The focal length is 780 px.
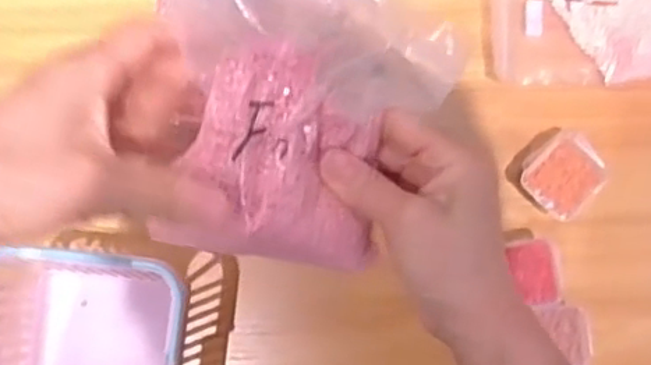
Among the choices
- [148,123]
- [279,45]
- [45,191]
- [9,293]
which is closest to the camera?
[45,191]

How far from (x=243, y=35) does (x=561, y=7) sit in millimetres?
299

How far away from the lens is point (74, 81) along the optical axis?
0.340m

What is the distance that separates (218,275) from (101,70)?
0.820 ft

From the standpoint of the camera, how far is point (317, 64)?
354mm

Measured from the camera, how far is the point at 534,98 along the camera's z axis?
56.3cm

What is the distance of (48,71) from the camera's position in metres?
0.344

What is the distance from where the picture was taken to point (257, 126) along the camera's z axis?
14.35 inches

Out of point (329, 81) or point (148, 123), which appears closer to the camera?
point (329, 81)

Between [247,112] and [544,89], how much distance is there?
284mm

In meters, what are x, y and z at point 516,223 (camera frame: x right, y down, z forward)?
(0.140, 0.030, 0.563)

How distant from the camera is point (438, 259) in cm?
36.7

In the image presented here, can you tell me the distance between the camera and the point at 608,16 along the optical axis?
0.552 meters

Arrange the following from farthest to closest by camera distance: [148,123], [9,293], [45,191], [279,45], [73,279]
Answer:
[73,279] → [9,293] → [148,123] → [279,45] → [45,191]

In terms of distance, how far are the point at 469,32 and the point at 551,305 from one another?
0.209m

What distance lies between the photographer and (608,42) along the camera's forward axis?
0.551 metres

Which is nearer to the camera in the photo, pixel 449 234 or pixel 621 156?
pixel 449 234

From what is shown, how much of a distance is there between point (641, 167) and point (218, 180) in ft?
1.127

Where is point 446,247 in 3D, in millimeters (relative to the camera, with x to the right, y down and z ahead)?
(58, 31, 365)

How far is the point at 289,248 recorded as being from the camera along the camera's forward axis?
37.7 centimetres

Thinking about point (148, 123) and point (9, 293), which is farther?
point (9, 293)

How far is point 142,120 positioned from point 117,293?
188 mm

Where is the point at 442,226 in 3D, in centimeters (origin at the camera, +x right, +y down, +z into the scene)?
(5.6, 2.1, 36.6)
